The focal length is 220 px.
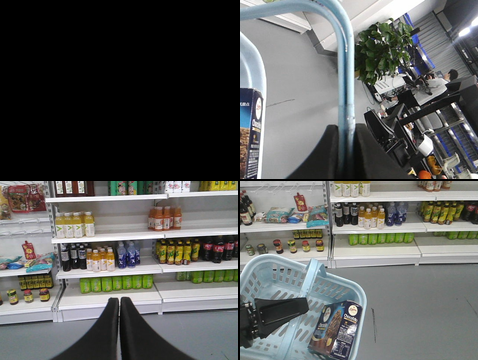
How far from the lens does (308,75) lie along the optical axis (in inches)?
97.59

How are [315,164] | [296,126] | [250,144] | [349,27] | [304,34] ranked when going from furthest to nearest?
1. [304,34]
2. [296,126]
3. [250,144]
4. [349,27]
5. [315,164]

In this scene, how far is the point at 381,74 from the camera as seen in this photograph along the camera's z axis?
3.391 metres

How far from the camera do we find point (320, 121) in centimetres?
220.7

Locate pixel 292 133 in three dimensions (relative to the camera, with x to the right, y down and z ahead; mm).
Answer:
(-533, 348, 1726)

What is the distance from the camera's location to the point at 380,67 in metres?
3.018

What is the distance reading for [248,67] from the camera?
0.250m

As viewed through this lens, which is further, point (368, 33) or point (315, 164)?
point (368, 33)

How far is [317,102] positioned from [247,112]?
214.6cm

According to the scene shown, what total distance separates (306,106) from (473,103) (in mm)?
1419

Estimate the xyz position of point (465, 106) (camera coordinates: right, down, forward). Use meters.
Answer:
(0.668, 0.108, 1.436)

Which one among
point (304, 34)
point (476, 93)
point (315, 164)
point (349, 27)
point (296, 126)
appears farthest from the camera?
point (304, 34)

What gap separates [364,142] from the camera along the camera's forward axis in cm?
9.5

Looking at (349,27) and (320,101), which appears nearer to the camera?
(349,27)

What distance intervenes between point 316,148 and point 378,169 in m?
0.028

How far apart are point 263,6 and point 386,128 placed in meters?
0.405

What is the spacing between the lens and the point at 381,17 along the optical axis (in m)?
3.067

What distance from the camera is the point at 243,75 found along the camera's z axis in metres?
0.250

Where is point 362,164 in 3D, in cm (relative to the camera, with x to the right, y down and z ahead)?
(0.1, 2.7, 8.1)

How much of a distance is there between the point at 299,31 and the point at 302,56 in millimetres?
417

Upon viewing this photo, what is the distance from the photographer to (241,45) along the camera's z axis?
22.7 cm

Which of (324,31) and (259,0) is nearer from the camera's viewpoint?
(259,0)

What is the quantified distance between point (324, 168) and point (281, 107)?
1809 mm
